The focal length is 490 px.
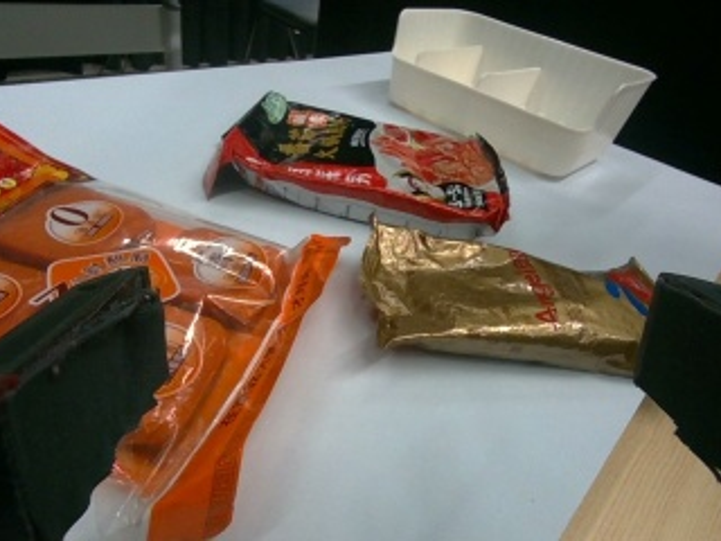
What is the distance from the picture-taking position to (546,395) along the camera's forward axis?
9.44 inches

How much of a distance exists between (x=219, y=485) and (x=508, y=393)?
0.141 m

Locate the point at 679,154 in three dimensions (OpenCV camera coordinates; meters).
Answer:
(0.402, -0.146, 0.620)

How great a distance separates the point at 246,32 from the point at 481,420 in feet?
8.569

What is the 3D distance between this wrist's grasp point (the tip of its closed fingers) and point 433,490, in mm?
109

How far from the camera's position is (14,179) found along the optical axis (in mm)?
277

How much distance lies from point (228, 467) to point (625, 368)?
203 mm

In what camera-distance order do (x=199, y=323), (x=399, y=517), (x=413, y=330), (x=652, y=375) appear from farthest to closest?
(x=413, y=330), (x=199, y=323), (x=399, y=517), (x=652, y=375)

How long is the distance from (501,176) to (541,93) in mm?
245

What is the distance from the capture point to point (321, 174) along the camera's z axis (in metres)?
0.327

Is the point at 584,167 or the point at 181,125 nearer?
the point at 181,125

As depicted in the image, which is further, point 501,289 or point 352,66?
point 352,66

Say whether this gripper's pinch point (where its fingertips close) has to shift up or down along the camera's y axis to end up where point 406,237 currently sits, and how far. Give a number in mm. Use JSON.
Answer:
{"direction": "up", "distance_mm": 25}

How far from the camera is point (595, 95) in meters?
0.509

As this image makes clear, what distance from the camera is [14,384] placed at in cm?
5.1

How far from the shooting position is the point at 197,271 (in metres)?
0.227

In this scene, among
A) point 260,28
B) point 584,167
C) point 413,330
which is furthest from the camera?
point 260,28

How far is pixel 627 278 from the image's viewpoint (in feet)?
0.894

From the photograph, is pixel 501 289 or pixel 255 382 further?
pixel 501 289

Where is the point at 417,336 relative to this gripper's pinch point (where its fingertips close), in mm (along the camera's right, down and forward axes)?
(19, 23, 111)

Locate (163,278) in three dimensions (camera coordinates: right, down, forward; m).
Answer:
(-0.089, 0.004, 0.219)

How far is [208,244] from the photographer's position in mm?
241

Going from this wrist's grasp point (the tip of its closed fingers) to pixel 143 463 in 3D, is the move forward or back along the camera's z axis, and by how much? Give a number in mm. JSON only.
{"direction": "forward", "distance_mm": 47}

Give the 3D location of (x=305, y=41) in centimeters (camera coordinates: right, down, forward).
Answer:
(-22.5, -93.2, 198.5)

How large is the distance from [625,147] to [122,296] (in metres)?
0.674

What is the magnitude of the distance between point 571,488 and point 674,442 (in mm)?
74

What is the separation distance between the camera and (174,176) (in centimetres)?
33.3
